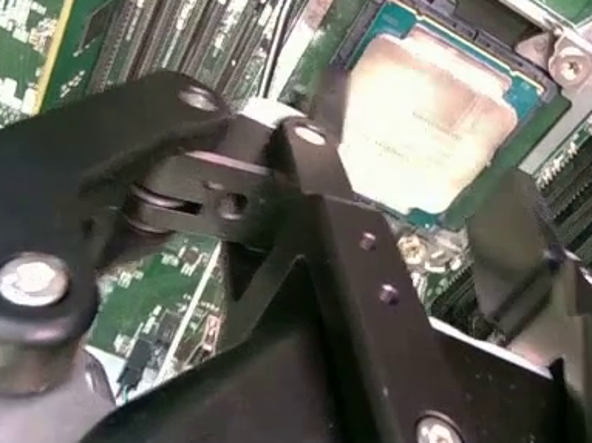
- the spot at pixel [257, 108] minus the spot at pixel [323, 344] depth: 4.6 centimetres.
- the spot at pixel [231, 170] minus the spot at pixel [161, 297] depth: -11.5 centimetres.
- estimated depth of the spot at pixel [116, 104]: 9.6 centimetres.
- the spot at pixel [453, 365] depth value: 8.1 centimetres.
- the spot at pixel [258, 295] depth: 9.8 centimetres.
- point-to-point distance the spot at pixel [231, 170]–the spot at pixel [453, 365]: 4.6 centimetres.
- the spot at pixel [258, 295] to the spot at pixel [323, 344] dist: 2.5 centimetres.
